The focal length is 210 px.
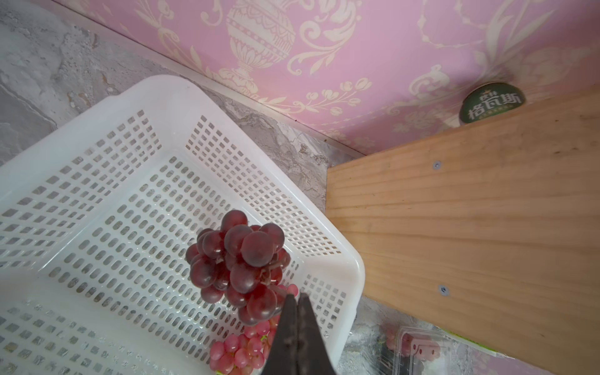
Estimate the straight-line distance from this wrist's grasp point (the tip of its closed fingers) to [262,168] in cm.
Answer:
17.7

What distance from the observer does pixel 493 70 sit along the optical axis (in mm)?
252

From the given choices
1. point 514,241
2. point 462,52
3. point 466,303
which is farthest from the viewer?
point 462,52

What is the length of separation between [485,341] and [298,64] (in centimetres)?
34.9

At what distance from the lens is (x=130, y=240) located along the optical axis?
254 mm

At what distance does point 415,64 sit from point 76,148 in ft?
1.17

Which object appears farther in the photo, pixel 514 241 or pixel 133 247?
pixel 133 247

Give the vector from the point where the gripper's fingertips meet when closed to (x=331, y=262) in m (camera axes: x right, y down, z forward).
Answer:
(0.052, 0.063, 0.232)

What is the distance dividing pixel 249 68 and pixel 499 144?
1.035 ft

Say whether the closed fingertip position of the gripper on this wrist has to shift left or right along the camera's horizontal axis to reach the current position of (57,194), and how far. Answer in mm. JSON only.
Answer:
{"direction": "left", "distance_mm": 204}

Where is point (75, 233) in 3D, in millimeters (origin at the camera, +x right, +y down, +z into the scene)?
(-242, 50, 228)

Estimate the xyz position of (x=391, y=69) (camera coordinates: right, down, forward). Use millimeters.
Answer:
(123, -141, 276)

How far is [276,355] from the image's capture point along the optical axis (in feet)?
0.21

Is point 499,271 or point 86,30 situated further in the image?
point 86,30

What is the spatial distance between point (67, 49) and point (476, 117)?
1.632ft

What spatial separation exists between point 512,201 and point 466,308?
0.10 m

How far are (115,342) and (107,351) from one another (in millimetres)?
14

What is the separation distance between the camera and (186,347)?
273mm

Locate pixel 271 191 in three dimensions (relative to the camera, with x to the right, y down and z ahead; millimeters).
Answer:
(-35, 8, 275)

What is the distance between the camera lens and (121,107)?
0.18 metres

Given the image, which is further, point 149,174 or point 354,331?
point 354,331

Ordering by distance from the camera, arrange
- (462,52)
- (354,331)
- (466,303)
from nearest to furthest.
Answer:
1. (466,303)
2. (462,52)
3. (354,331)

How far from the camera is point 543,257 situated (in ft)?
0.55

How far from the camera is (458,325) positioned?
20.7 centimetres

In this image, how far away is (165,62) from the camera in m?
0.31

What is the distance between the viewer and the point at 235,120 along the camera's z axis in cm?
34.5

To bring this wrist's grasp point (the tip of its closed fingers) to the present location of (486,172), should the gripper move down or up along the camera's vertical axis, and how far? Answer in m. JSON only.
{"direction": "up", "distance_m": 0.061}
